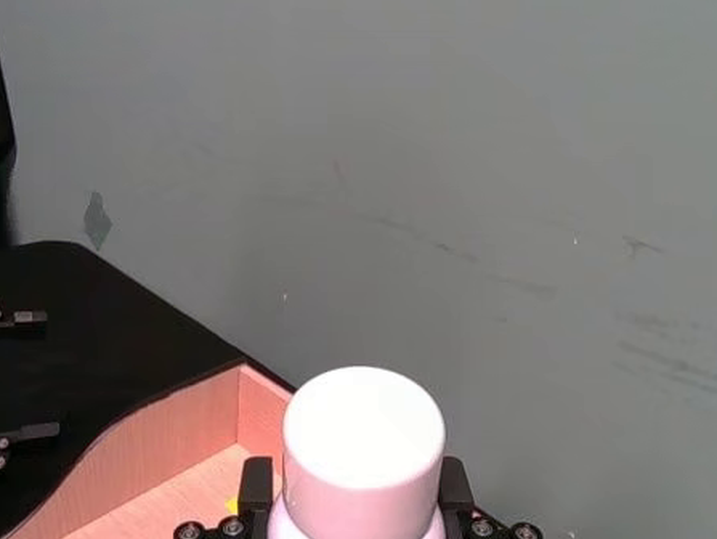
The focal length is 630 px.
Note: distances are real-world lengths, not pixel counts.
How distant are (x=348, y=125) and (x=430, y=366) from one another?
0.189 meters

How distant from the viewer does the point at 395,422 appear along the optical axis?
13.3 cm

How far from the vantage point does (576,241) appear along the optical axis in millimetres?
378

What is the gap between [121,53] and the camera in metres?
0.648

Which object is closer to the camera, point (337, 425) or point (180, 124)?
point (337, 425)

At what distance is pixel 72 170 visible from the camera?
786mm

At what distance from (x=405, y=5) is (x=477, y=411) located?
0.927 feet

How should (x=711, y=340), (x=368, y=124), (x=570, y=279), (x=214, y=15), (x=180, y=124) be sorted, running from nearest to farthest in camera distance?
(x=711, y=340), (x=570, y=279), (x=368, y=124), (x=214, y=15), (x=180, y=124)

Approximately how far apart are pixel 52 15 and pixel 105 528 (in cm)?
64.2

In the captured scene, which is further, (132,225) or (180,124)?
(132,225)

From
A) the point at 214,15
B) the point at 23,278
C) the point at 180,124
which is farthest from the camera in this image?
the point at 23,278

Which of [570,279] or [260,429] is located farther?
[570,279]

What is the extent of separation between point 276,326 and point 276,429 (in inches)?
9.94

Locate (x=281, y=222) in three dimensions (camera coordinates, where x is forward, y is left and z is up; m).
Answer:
(0.548, 0.067, 0.041)

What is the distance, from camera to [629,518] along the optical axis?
0.400 meters

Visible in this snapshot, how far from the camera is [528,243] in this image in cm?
39.9

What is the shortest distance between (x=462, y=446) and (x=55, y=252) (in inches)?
22.61

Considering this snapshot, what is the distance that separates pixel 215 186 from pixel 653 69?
0.392 meters

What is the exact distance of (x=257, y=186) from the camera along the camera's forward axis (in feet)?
1.828

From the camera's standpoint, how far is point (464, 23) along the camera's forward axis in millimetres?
390

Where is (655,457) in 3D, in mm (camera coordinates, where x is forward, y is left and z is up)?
(379, -175, -112)

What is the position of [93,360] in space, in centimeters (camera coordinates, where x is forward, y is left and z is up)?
(58.0, 25.0, -8.6)

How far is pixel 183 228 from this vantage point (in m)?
0.652
